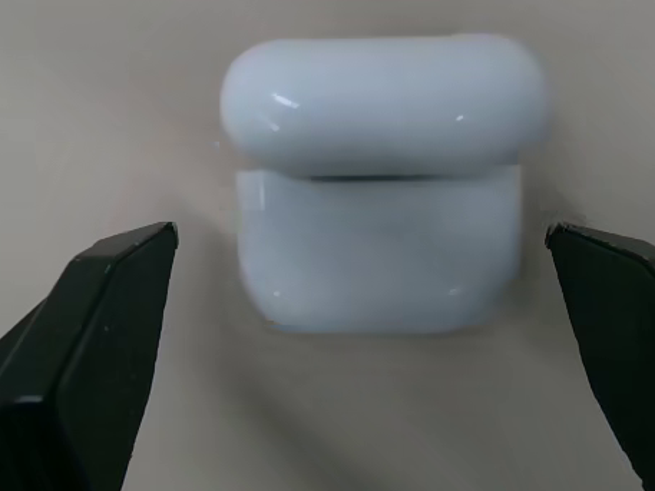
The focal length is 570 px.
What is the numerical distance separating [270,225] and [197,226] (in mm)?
21

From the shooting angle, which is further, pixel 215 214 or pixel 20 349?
pixel 215 214

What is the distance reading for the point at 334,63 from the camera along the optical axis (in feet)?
0.26

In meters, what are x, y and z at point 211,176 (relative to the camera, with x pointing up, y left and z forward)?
(0.013, 0.022, 0.106)

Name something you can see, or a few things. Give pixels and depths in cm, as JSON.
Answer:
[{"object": "white case", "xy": [379, 254], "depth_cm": 9.0}]

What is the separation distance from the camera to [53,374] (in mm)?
59

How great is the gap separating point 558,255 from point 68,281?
0.07 metres

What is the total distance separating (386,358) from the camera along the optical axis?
3.95 inches

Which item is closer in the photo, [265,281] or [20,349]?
[20,349]

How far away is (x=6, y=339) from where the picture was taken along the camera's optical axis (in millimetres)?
65

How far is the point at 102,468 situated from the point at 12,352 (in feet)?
0.06

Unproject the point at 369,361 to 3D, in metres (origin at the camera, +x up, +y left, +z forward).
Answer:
(-0.020, -0.007, 0.100)

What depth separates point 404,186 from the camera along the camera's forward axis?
88mm

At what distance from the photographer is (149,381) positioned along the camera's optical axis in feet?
0.28

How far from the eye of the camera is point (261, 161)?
3.26 inches

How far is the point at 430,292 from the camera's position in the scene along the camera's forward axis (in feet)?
0.30
